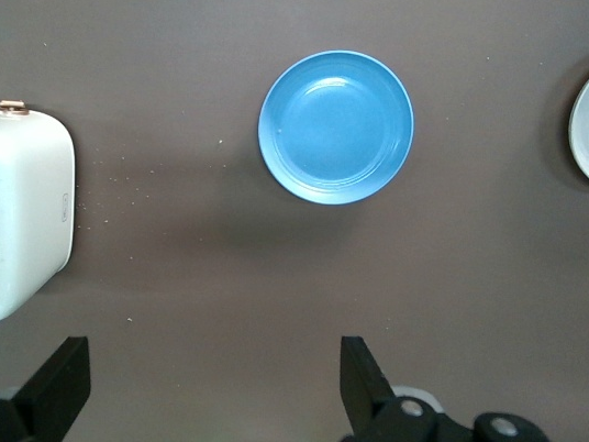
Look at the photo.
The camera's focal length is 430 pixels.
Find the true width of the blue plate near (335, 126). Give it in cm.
19.8 cm.

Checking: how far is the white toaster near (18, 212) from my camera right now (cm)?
44.3 cm.

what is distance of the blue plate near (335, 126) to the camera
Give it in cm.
56.4 cm.

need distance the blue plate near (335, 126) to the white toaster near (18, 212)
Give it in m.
0.392 m.

